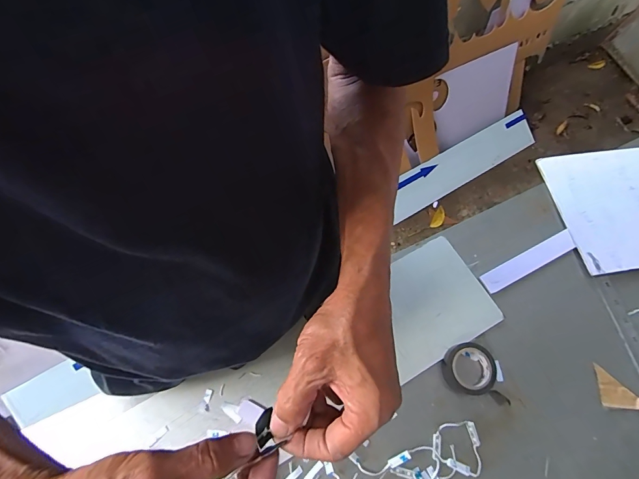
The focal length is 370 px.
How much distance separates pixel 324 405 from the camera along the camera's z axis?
0.281 metres

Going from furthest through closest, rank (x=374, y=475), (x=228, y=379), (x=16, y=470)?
1. (x=228, y=379)
2. (x=374, y=475)
3. (x=16, y=470)

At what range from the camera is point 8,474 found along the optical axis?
0.730 ft

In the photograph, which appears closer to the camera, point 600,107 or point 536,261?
point 536,261

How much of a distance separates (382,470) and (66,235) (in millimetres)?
389

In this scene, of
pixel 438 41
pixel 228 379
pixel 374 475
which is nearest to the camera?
pixel 438 41

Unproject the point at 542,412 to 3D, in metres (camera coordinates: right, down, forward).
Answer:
(0.271, 0.211, 0.431)

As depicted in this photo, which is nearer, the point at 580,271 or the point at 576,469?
the point at 576,469

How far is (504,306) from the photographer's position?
0.480m

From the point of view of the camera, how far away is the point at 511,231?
0.525 meters

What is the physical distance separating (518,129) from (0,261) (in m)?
1.700

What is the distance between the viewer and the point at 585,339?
0.461 meters

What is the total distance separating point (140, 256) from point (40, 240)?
0.165 feet

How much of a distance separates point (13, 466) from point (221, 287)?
0.155 meters

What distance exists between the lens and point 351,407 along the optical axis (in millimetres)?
232

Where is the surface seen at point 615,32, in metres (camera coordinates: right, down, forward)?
(1.396, -0.975, 1.655)

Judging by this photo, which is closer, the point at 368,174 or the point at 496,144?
the point at 368,174

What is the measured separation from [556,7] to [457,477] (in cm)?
160.5

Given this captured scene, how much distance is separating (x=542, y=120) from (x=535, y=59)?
0.834ft

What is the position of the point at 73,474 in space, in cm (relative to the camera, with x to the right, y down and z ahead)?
(-14.0, 13.5, 21.7)

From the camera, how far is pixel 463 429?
0.418m

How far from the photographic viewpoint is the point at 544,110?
1.545 m

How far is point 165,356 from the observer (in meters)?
0.301
